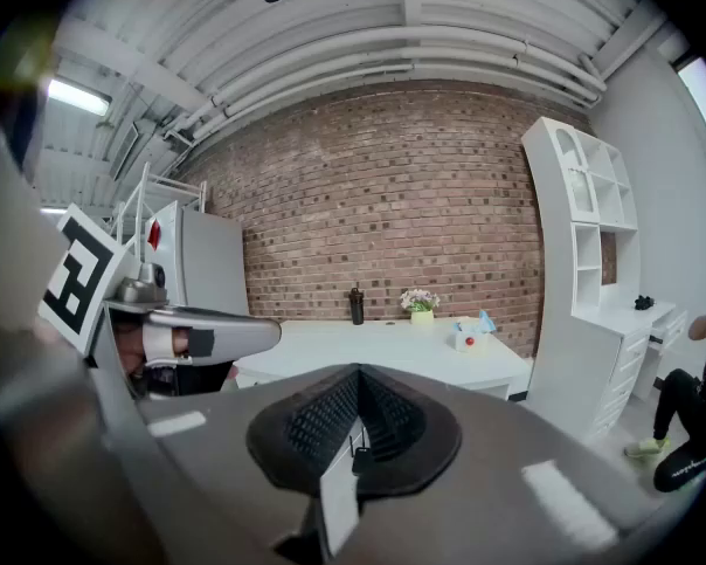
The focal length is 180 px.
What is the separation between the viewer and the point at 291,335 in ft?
3.051

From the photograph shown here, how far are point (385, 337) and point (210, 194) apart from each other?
1925 mm

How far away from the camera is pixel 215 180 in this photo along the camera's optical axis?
1.289 meters

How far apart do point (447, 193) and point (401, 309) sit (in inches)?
29.89

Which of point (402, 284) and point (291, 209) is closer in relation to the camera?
point (402, 284)

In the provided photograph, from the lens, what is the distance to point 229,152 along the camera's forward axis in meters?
1.227

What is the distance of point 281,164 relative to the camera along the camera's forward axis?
1118mm

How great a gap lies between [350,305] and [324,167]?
3.067ft

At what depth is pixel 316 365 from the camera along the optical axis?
61.0cm

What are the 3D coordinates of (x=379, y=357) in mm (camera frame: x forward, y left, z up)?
(632, -98, -284)

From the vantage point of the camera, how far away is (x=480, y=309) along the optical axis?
3.043ft

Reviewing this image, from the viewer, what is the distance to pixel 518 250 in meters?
0.831

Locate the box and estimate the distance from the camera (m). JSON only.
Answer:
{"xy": [468, 338], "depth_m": 0.532}

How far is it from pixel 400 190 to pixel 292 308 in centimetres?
105.6

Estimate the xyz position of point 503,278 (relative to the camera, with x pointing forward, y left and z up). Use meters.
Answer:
(0.875, -0.921, 0.018)

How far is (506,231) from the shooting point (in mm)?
837

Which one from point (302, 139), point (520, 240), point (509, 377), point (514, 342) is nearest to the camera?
point (509, 377)

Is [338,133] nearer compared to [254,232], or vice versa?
[338,133]
